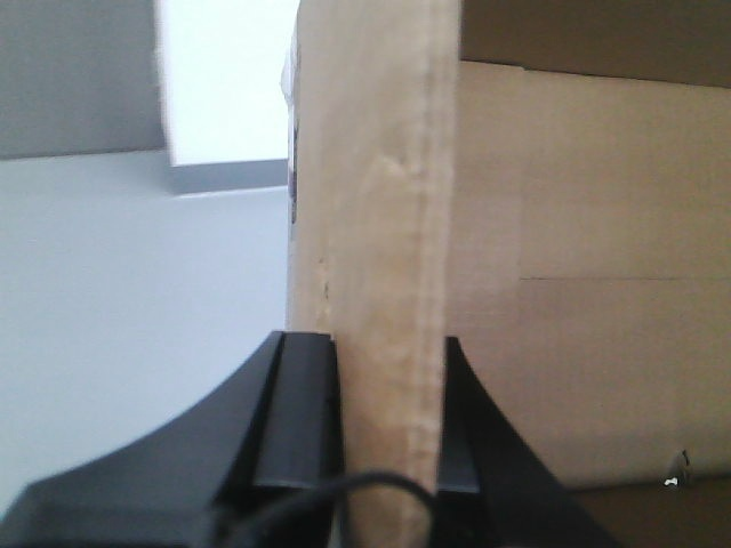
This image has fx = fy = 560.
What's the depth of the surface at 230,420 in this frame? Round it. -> 8 cm
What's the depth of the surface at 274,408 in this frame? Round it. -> 9 cm
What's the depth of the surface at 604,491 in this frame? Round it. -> 35 cm
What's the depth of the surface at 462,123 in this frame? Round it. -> 34 cm
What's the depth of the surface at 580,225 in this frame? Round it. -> 35 cm
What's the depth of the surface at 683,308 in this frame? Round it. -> 37 cm
